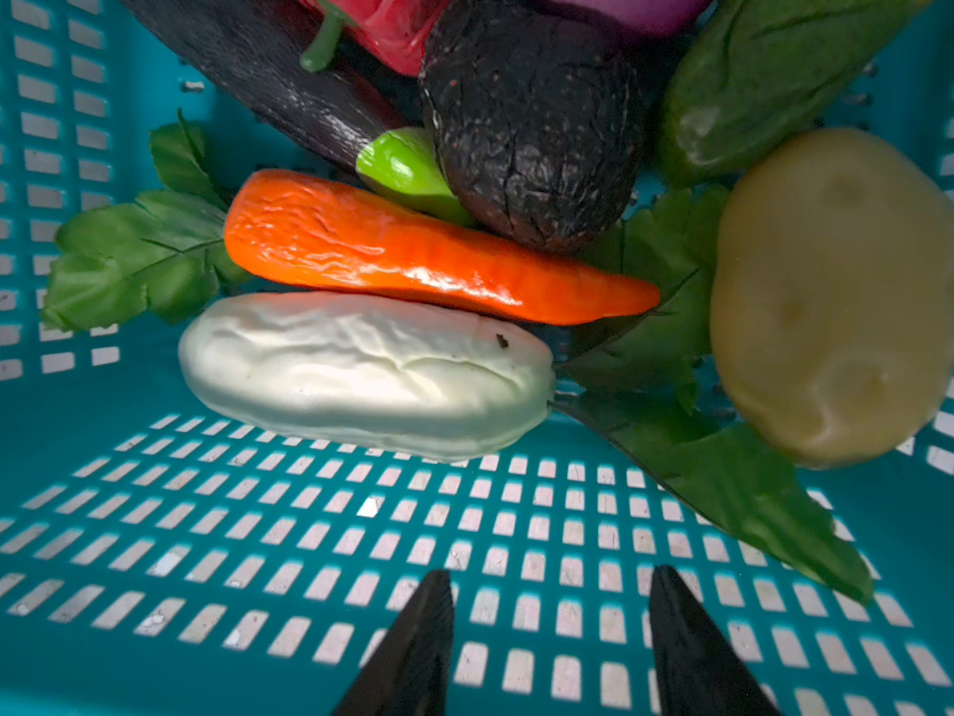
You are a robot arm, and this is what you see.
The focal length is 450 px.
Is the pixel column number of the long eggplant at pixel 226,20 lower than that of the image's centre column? yes
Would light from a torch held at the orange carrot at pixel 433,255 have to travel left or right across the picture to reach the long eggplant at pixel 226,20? left
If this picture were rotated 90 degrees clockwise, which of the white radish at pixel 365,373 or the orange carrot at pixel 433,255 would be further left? the white radish
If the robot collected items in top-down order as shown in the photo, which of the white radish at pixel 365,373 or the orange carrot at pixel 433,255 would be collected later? the white radish
